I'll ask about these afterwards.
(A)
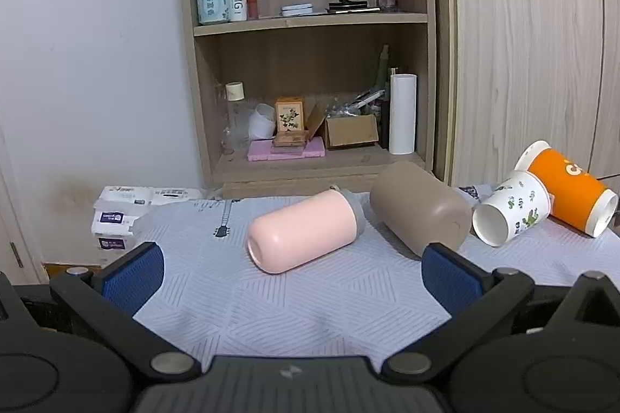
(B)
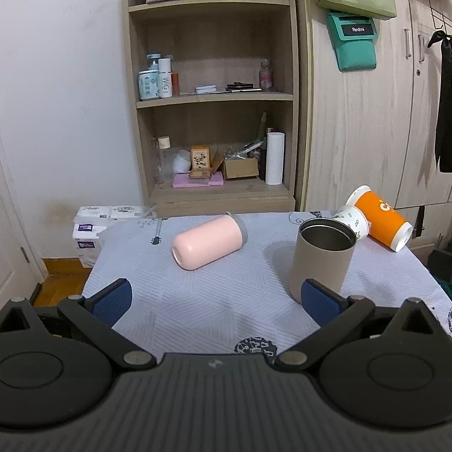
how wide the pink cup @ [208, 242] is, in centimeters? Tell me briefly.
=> Around 6.5 cm, I'd say.
